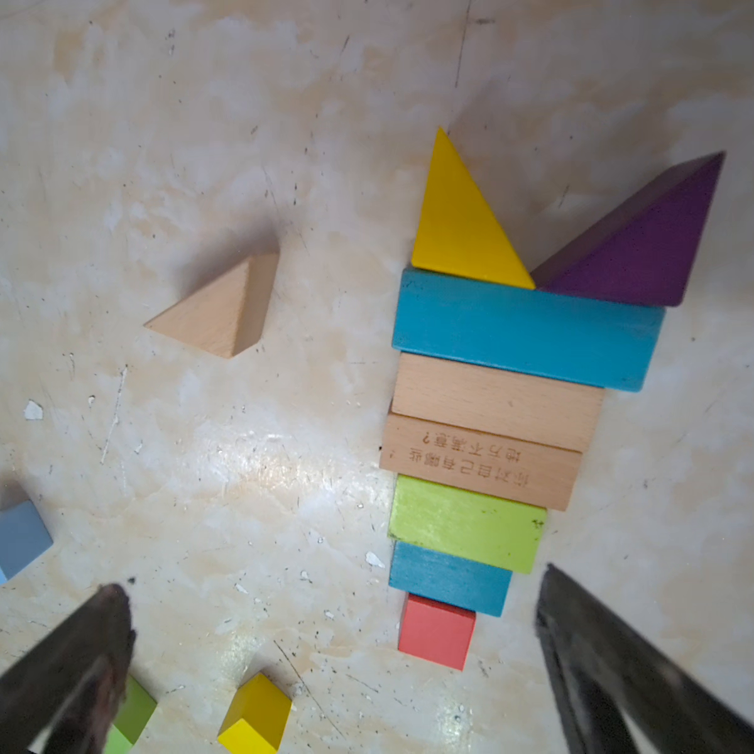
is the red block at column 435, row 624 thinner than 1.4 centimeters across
no
